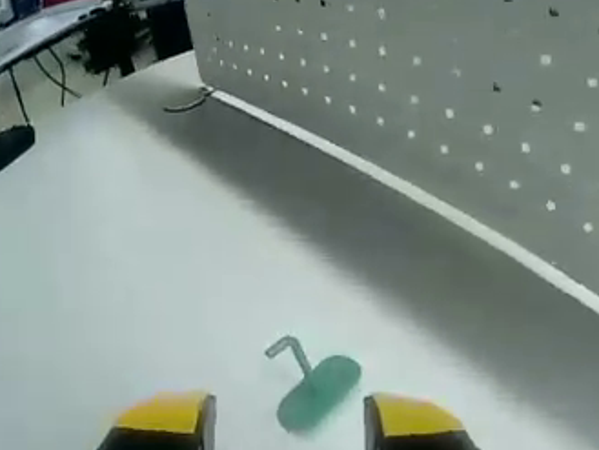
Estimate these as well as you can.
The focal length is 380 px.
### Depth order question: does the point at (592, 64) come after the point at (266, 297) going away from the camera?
No

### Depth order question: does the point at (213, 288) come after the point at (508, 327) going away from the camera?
Yes

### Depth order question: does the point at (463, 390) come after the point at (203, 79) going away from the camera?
No

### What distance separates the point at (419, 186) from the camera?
10.2 in

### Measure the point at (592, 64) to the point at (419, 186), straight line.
5.9 in

